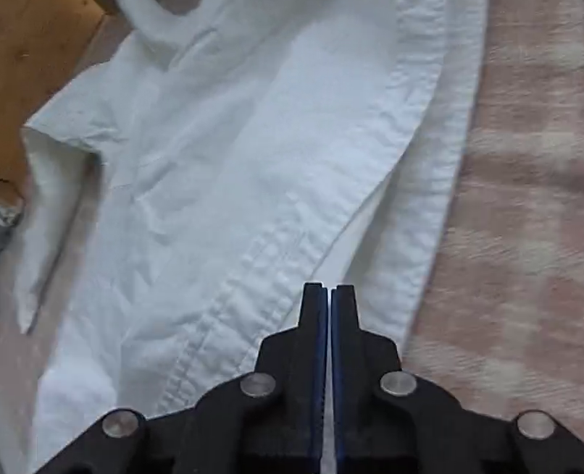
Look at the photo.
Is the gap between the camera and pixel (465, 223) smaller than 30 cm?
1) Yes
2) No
1

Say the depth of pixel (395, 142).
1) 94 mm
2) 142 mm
2

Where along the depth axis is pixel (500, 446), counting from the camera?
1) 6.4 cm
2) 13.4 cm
1

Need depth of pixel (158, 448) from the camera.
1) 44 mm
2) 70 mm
2

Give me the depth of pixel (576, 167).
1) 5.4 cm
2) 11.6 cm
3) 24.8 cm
2

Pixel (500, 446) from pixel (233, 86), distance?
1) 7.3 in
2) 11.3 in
1

